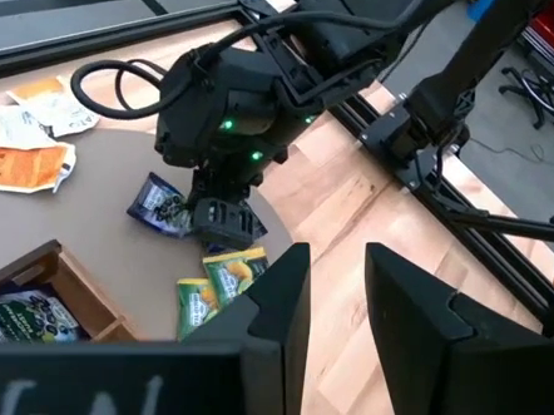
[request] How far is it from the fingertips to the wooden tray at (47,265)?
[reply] Around 11.8 inches.
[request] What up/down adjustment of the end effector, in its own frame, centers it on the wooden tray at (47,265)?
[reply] 4.2 inches down.
